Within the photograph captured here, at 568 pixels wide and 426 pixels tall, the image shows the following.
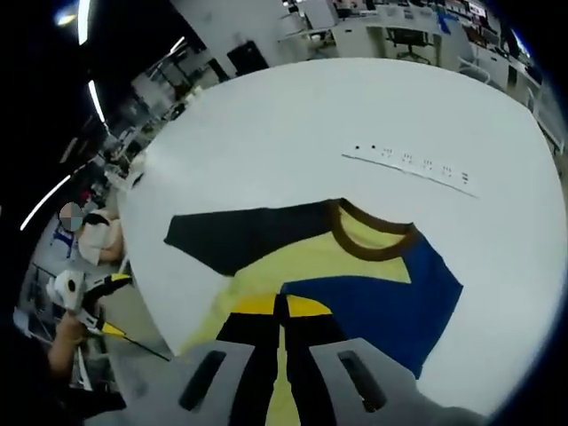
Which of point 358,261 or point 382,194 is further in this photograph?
point 382,194

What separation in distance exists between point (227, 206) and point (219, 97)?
2.820ft

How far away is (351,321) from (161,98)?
235.67 inches

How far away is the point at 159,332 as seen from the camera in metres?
0.331

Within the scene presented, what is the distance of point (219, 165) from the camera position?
510 mm

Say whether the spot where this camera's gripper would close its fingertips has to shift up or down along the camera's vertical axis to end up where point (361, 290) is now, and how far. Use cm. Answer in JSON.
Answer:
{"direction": "down", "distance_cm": 5.0}

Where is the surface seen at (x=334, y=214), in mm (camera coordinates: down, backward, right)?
(3, -287, 83)

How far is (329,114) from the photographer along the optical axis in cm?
42.1

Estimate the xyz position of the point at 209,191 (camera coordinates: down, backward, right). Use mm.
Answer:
(-57, -472, -189)

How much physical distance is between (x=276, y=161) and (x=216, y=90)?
1.080 m

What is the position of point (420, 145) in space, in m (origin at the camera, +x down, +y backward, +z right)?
(-0.133, -0.279, 0.274)

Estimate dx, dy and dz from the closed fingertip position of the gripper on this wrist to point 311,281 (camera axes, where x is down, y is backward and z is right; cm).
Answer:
(4.5, -13.1, 3.2)

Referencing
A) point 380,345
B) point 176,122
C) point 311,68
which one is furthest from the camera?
point 176,122

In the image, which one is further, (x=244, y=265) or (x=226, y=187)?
(x=226, y=187)

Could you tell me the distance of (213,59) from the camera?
7.514 ft

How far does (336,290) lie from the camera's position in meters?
0.237

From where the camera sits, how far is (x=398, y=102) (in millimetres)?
350

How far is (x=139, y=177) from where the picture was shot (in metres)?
0.914

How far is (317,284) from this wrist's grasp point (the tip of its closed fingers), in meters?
0.140

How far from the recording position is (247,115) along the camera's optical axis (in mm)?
600

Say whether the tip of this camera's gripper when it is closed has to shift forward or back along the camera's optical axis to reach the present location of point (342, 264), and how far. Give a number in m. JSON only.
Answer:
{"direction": "forward", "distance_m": 0.125}

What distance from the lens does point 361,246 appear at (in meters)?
0.251

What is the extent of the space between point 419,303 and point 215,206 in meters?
0.447

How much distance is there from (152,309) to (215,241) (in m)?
0.296

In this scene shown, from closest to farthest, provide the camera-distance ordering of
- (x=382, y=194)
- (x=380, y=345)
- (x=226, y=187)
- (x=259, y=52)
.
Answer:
(x=380, y=345) < (x=382, y=194) < (x=226, y=187) < (x=259, y=52)

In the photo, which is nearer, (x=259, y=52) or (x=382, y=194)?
(x=382, y=194)

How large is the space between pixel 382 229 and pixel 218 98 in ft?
3.501
